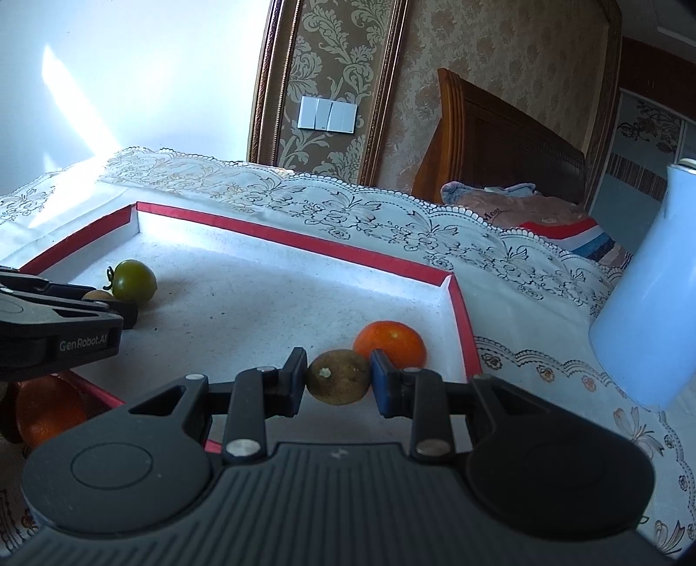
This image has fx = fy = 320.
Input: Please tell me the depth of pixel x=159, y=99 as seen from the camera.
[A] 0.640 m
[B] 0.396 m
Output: A
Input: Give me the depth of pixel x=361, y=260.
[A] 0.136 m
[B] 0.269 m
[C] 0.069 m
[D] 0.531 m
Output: B
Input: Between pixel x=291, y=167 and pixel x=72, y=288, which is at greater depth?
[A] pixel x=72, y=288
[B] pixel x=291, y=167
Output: B
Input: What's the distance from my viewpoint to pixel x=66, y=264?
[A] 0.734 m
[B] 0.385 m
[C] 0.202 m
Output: C
